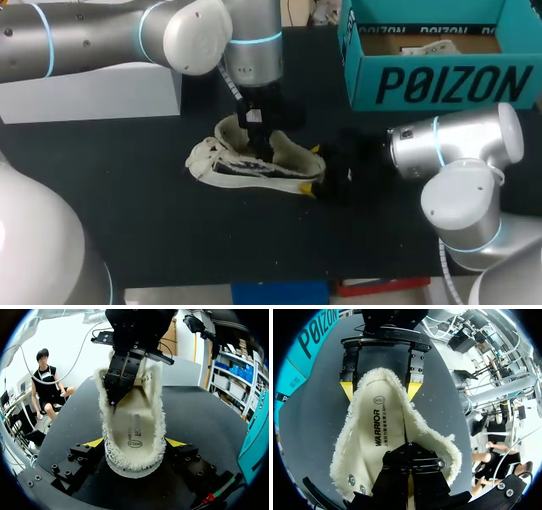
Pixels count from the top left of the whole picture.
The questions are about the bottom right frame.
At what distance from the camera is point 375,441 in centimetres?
10.4

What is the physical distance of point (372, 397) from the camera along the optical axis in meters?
0.11

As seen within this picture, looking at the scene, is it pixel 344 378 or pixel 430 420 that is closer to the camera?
pixel 344 378

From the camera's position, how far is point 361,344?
0.278ft

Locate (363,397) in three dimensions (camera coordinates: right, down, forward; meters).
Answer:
(-0.061, -0.019, 0.104)

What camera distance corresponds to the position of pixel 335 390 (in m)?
0.12

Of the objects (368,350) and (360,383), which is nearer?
(360,383)

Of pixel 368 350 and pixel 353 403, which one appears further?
pixel 368 350

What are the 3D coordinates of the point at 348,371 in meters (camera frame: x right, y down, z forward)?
(-0.079, -0.053, 0.086)

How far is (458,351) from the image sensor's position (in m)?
1.47

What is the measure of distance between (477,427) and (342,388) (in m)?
1.15

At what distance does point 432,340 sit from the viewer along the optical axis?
129.0cm

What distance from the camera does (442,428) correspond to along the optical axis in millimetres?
178

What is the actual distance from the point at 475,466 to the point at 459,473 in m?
1.52

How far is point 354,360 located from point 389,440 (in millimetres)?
118

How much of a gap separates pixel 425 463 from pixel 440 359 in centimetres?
26.2

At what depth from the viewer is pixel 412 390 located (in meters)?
0.13

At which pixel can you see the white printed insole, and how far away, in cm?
(378, 430), 10.7 cm
